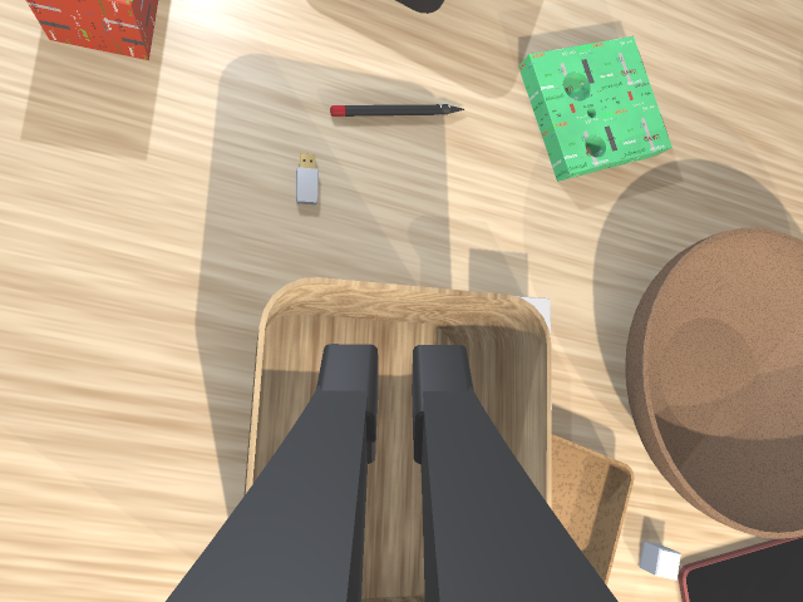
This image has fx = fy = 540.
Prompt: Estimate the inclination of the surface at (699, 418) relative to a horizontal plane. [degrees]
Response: 0

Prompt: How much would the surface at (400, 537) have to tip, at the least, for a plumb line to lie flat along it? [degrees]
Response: 90

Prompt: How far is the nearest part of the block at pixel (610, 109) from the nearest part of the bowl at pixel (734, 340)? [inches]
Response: 4

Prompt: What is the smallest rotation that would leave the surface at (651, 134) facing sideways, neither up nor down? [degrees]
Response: 90

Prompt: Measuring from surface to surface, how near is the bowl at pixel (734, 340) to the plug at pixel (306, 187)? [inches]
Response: 10

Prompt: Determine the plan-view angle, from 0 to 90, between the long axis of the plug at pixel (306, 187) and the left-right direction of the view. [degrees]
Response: 90

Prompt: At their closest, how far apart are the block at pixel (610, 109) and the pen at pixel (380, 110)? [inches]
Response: 3

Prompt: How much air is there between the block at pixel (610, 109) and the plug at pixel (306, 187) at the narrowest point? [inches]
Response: 8

